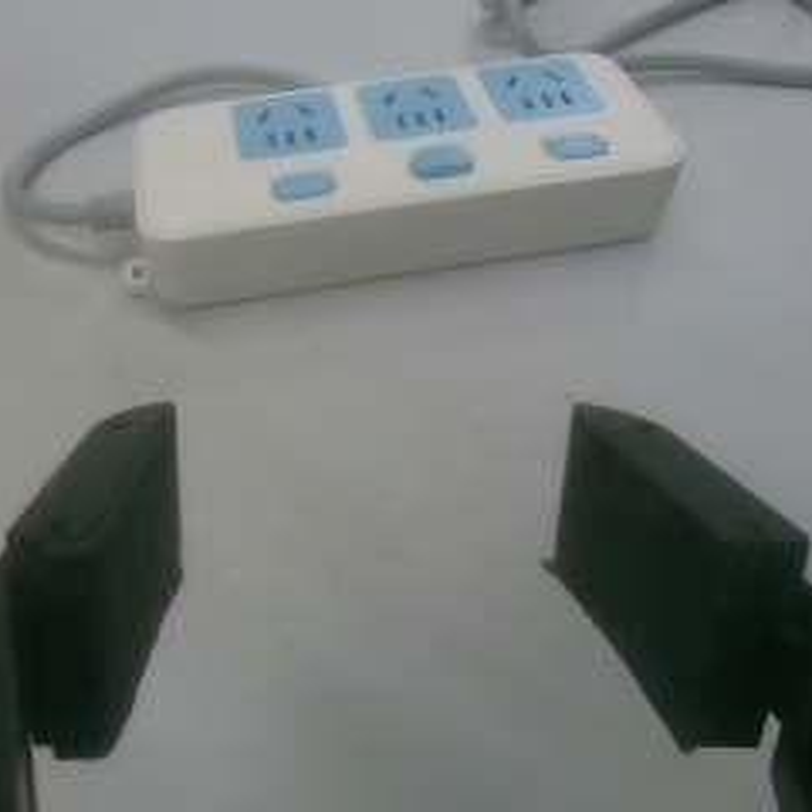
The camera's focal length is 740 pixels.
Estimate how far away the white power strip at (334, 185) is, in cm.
22.4
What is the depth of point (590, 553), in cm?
9.2
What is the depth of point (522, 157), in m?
0.221
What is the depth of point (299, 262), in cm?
22.2
